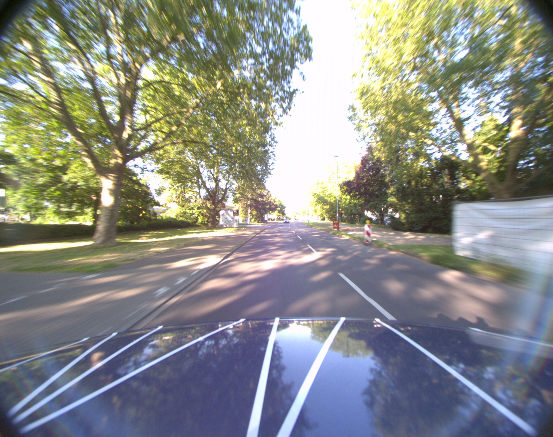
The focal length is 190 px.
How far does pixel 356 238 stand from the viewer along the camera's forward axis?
43.2 ft

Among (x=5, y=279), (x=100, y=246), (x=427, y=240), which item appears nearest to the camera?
(x=5, y=279)

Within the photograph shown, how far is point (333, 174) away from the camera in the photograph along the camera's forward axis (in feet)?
204

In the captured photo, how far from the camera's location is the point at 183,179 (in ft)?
72.2

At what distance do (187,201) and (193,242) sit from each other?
26.5 metres

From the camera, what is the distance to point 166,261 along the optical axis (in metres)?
7.45

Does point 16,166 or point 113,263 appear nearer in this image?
point 113,263

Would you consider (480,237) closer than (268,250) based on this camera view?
Yes

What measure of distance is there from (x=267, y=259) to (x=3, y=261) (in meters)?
9.67

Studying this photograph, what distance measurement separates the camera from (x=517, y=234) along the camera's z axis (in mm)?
4826

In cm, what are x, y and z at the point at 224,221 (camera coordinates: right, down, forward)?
(-866, 10, 3175)

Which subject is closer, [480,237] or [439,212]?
[480,237]

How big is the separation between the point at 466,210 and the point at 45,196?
28.7 m

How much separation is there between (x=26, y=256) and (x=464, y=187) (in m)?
29.9

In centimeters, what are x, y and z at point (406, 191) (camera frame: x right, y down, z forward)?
(1464, -334, 2213)

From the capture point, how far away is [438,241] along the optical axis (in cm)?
1091

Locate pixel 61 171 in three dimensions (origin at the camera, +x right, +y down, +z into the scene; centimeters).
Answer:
(-1786, -404, 1609)

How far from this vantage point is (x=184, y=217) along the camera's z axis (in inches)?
1200

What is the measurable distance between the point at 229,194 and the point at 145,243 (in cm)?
2255

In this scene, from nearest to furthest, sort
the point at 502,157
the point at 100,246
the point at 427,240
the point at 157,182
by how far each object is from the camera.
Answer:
the point at 100,246 < the point at 427,240 < the point at 502,157 < the point at 157,182

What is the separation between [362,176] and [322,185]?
2937 centimetres

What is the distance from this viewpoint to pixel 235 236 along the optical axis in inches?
694

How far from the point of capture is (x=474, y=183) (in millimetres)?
17575
